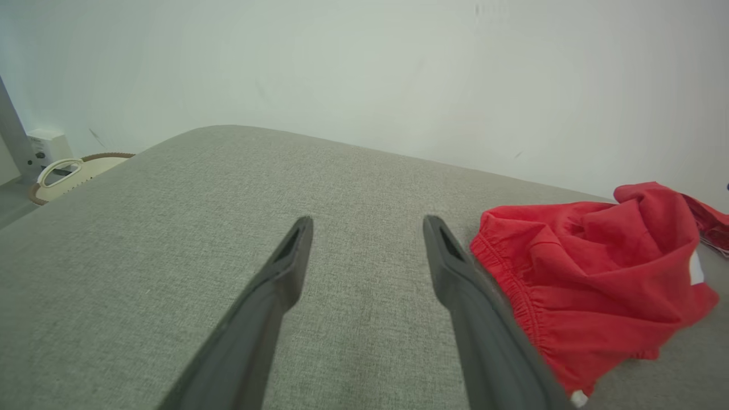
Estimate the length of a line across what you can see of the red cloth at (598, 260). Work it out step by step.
Physical size ~ 13.3 cm
Endpoints: (567, 204), (652, 358)
Size in the image = sqrt((652 - 567)**2 + (358 - 204)**2) = 176 px
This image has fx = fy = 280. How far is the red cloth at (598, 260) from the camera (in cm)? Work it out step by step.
Depth = focal length * physical size / size in the image = 280 * 13.3 / 176 = 21.2 cm
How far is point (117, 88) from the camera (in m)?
0.594
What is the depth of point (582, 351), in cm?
14.8
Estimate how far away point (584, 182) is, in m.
0.615
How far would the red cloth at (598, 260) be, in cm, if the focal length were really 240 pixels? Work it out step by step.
Depth = focal length * physical size / size in the image = 240 * 13.3 / 176 = 18.1 cm
